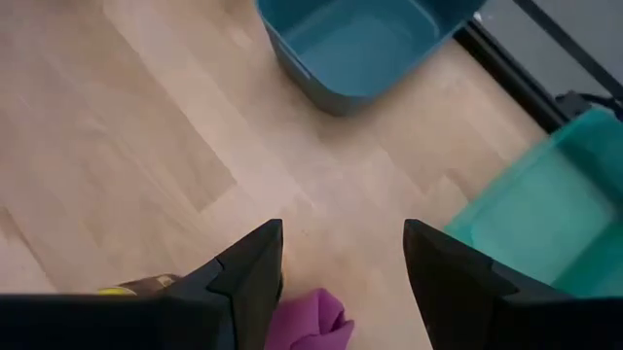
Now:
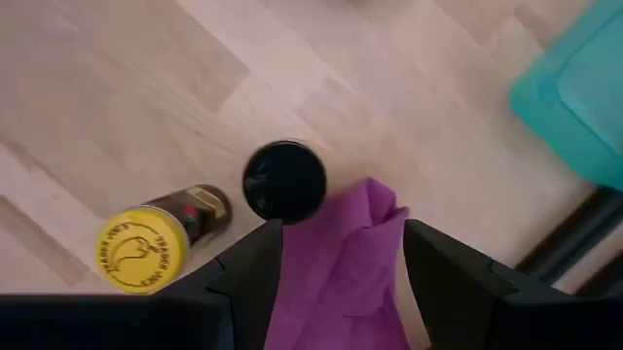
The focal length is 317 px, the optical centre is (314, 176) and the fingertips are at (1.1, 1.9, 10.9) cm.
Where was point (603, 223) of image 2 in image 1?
out of view
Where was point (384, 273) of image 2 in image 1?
out of view
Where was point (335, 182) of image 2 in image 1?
[290, 289]
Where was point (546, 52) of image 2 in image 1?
[470, 205]
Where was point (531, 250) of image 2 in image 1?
out of view
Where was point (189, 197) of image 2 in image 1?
[157, 284]
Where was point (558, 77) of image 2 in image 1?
[473, 222]
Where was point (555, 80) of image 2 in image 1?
[471, 223]
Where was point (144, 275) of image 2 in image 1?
out of view
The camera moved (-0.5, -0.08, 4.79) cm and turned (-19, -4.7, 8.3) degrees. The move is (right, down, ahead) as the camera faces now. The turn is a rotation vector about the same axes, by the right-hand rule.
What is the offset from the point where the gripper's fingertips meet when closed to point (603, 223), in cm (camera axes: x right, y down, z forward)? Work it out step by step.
Same point in image 1: out of view, so can't triangulate
Estimated depth ≈ 25.3 cm
Right of the camera ≈ 23.3 cm
Down from the camera ≈ 3.8 cm
Offset = (right, down, depth) - fingertips = (23.3, 3.8, 25.3) - (1.1, 1.9, 10.9) = (22.2, 1.9, 14.4) cm
If I closed now, would that point be between the fingertips? no
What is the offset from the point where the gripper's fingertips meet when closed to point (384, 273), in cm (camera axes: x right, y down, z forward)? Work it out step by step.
Same point in image 1: out of view, so can't triangulate
Estimated depth ≈ 23.2 cm
Right of the camera = (x - centre x) · depth / focal length = (384 - 314) · 23.2 / 317 = 5.1 cm
Down from the camera = (y - centre y) · depth / focal length = (273 - 176) · 23.2 / 317 = 7.1 cm
Offset = (right, down, depth) - fingertips = (5.1, 7.1, 23.2) - (1.1, 1.9, 10.9) = (4.0, 5.2, 12.3) cm
If I closed now, would that point be between the fingertips? no
